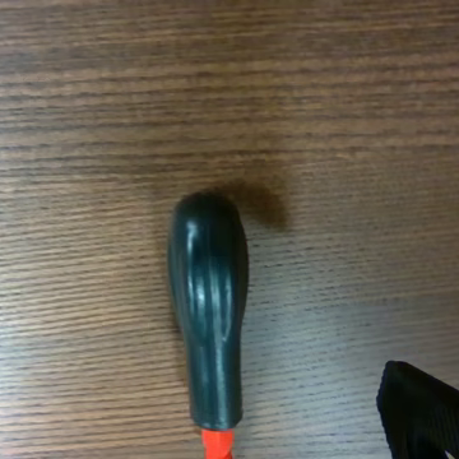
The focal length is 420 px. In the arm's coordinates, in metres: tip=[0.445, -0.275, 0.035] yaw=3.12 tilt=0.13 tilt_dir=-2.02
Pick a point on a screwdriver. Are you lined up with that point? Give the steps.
Screwdriver: at (207, 255)
Where the gripper would land: (174, 319)
Error right in the image ~ 0.009 m
Error up in the image ~ 0.020 m
Image right, in the arm's axes = (cos(yaw), sin(yaw)) = (cos(3.12), sin(3.12)) = (-1.000, 0.022)
Image up, in the arm's axes = (-sin(yaw), cos(yaw)) = (-0.022, -1.000)
Move = error right * image right + error up * image up = 0.009 * (-1.000, 0.022) + 0.020 * (-0.022, -1.000) = (-0.009, -0.020) m
Goal = tip + move = (0.445, -0.275) + (-0.009, -0.020) = (0.436, -0.295) m
Distance to move = sqrt((-0.009)**2 + (-0.020)**2) = 0.022 m
Lined up (within 0.02 m)? 0.022 >= 0.02, so no
